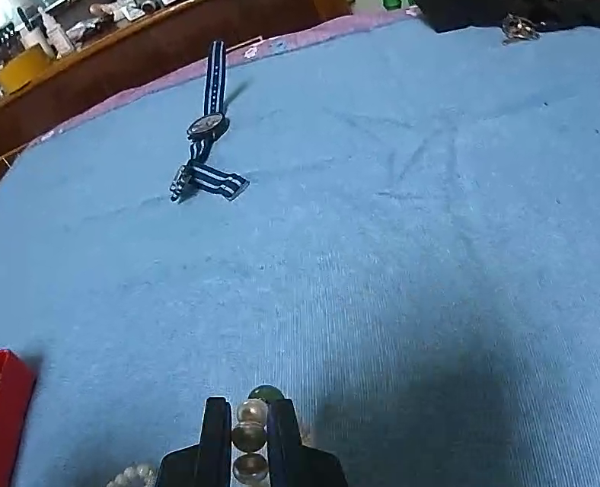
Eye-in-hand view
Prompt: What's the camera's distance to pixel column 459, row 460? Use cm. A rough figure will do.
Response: 17

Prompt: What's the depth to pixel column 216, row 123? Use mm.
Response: 447

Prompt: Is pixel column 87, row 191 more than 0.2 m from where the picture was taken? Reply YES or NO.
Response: YES

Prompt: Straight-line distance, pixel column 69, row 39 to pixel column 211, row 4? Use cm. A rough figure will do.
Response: 29

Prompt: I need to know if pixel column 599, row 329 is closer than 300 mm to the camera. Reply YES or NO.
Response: YES

